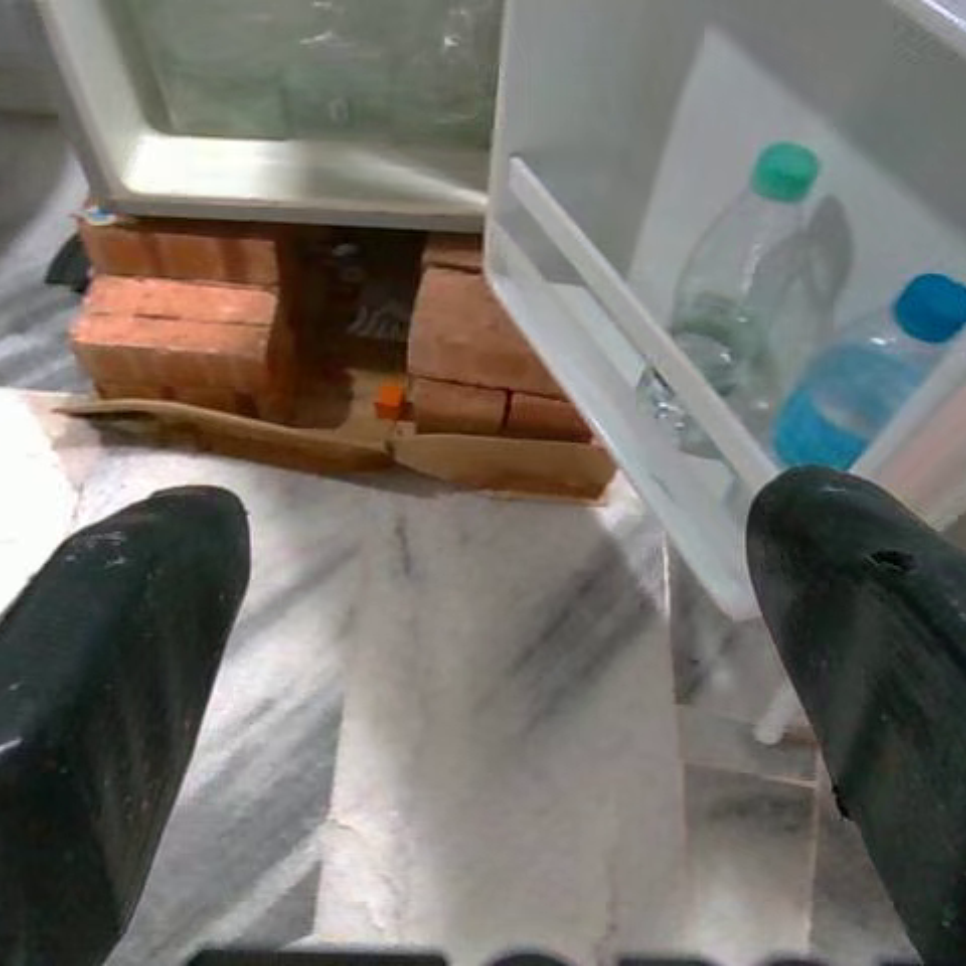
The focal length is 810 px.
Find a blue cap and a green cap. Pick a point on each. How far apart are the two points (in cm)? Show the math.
Blue cap: pixel (932, 310), depth ≈ 33.0 cm
Green cap: pixel (785, 176), depth ≈ 38.7 cm
Gap across the image ≈ 8.5 cm
Depth gap = 38.7 − 33.0 = 5.7 cm
Distance = √(gap across the image² + depth gap²) = √(8.5² + 5.7²) = 10.2 cm
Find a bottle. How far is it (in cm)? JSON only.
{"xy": [860, 381], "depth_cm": 36.9}
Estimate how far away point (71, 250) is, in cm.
104.0
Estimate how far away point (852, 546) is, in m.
0.08
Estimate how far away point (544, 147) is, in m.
0.53
